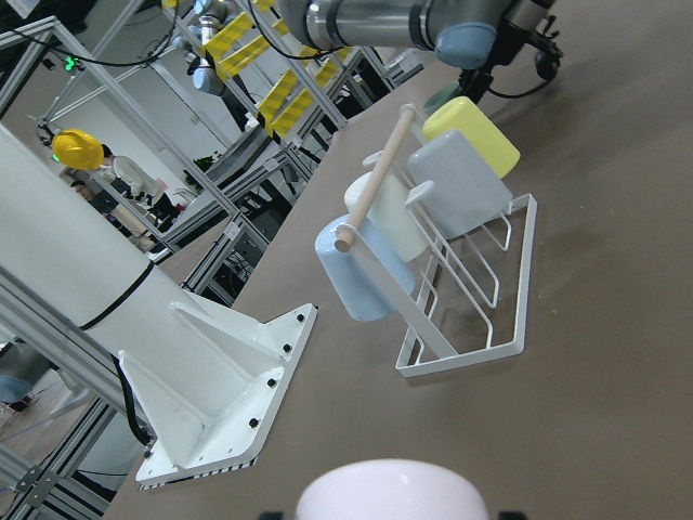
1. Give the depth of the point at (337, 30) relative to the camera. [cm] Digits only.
85.8
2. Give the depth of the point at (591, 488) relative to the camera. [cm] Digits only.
30.5
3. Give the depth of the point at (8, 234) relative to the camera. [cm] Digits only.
56.6
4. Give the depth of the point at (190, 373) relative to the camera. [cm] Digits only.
65.4
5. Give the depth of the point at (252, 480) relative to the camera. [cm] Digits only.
54.7
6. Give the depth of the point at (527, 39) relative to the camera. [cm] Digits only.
72.9
